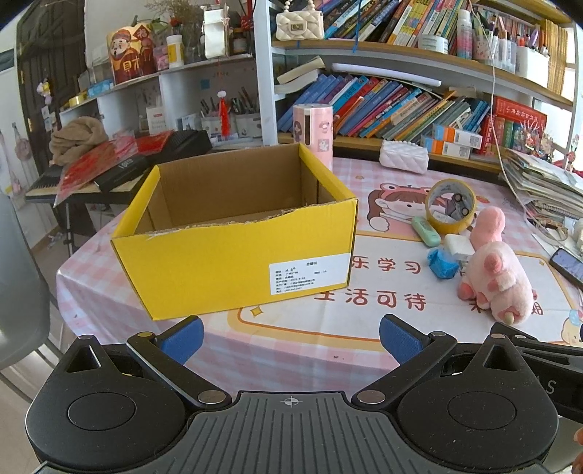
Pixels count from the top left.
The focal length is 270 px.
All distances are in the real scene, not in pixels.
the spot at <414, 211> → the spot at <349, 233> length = 263 millimetres
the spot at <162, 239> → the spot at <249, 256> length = 84 millimetres
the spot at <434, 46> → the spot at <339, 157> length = 429 millimetres
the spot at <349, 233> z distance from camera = 273 millimetres
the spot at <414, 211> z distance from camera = 467 millimetres
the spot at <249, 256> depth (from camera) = 258 millimetres
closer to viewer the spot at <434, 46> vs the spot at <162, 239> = the spot at <162, 239>
